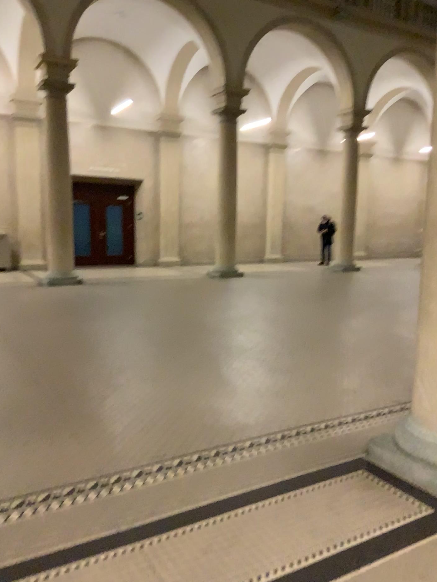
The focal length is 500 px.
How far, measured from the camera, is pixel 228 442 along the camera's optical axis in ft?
10.4

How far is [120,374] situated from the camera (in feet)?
14.5

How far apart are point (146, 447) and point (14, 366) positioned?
1.99 m

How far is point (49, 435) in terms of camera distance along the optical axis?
321 centimetres

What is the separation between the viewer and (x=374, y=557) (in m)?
2.10

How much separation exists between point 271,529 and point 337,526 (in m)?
0.31

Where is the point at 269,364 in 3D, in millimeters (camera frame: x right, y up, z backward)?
(477, -700, -4755)

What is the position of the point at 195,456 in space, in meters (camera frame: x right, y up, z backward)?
(-0.13, -0.98, -2.96)

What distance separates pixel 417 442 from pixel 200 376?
6.72 ft

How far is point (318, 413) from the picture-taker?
363 cm

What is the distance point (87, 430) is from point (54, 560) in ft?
4.17

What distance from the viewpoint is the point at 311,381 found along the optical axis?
4.32 metres

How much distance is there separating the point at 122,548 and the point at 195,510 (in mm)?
408

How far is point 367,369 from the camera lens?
4.59 metres

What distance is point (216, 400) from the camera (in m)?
3.88

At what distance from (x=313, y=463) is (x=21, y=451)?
172cm

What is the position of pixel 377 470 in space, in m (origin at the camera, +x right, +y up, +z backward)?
(0.90, -1.02, -2.84)

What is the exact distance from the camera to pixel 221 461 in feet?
9.56
